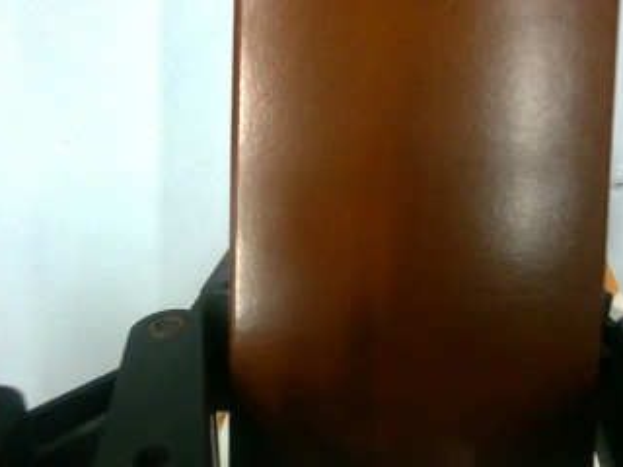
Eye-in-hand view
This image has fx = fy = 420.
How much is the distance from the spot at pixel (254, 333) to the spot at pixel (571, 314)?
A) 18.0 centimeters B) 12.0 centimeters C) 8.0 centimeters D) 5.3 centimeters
D) 5.3 centimeters
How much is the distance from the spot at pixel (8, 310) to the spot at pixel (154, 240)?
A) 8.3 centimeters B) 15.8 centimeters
A) 8.3 centimeters
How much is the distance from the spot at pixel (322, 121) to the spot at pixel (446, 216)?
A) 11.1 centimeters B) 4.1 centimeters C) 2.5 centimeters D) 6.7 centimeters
C) 2.5 centimeters
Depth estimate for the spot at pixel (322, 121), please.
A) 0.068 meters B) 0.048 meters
A) 0.068 meters
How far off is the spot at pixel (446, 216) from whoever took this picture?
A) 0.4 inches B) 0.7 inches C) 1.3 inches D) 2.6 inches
D) 2.6 inches
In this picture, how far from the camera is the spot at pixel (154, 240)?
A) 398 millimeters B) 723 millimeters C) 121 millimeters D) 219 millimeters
D) 219 millimeters
